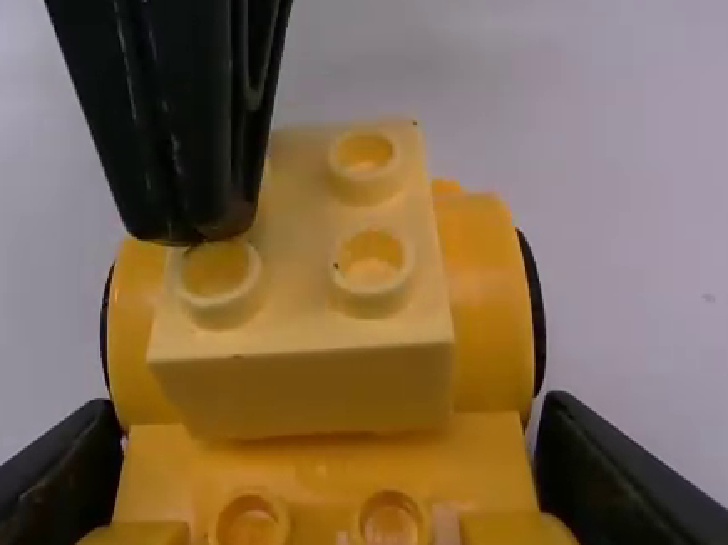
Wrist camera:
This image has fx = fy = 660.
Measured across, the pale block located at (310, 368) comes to 3.3cm.
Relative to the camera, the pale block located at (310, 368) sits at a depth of 7.2cm.
